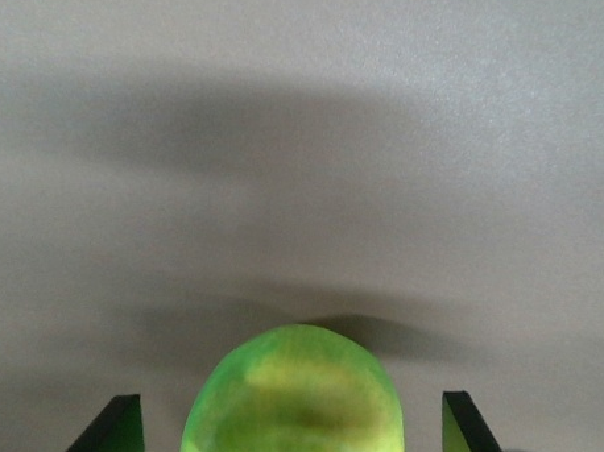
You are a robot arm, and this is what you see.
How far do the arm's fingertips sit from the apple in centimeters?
1.3 centimetres
